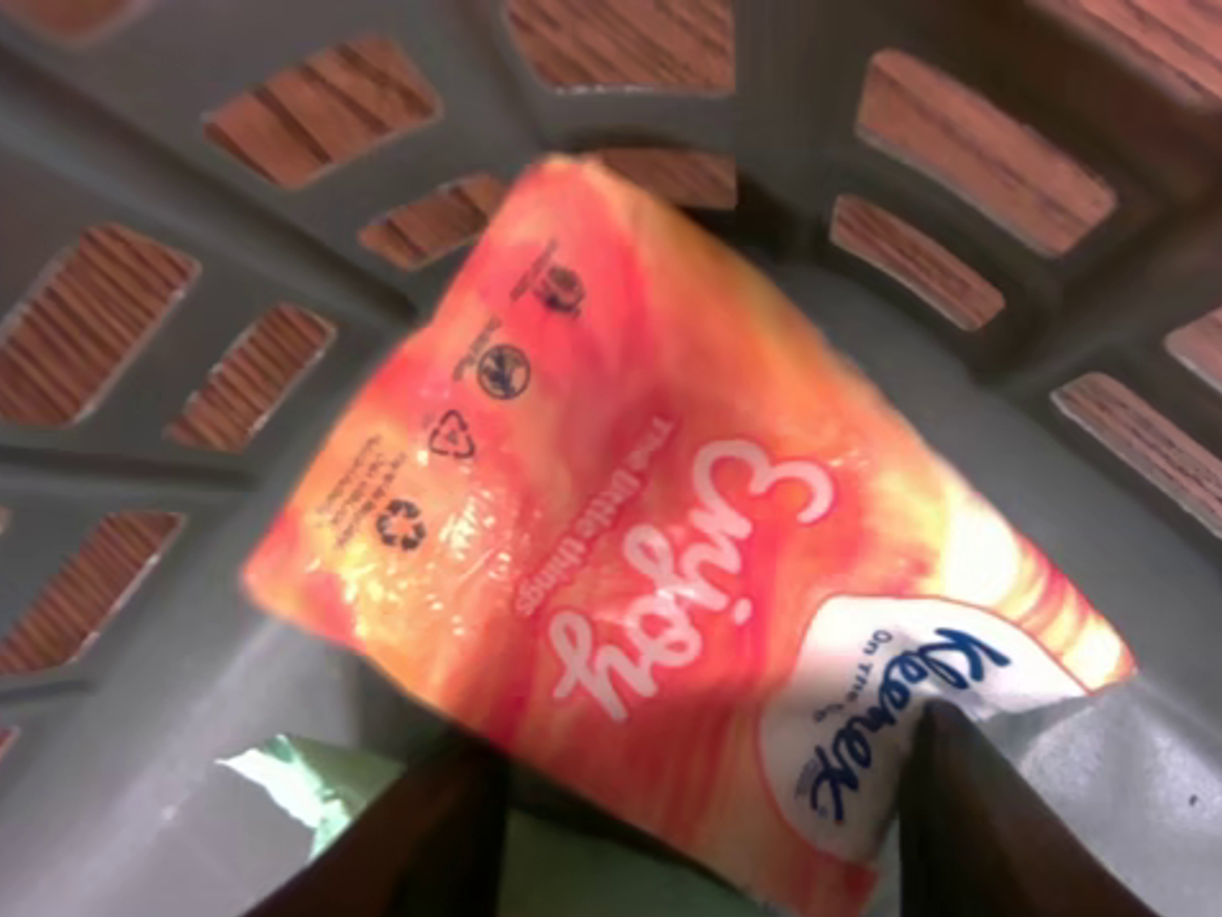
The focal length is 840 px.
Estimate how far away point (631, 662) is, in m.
0.088
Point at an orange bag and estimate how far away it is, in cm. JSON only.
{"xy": [628, 526], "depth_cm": 8.8}
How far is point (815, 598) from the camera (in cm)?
8.8
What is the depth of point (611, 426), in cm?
8.8
